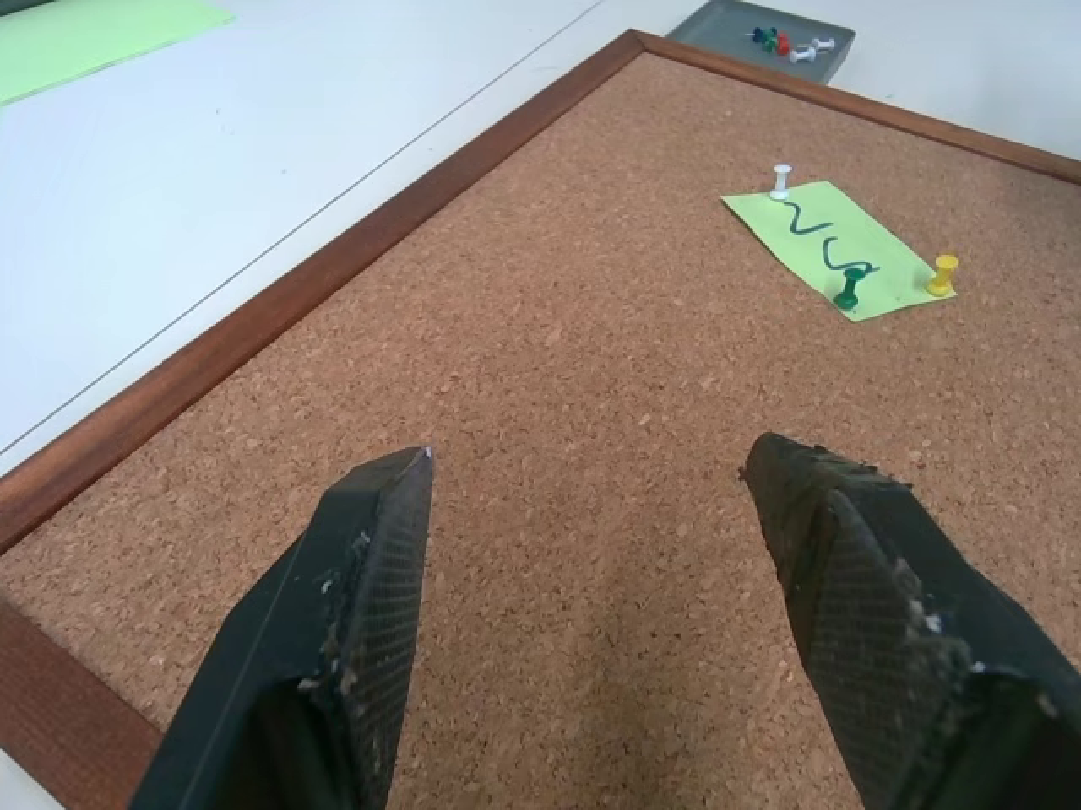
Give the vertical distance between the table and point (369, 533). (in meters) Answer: 0.093 metres
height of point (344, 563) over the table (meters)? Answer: 0.094 metres
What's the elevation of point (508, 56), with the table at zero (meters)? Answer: 0.000 metres
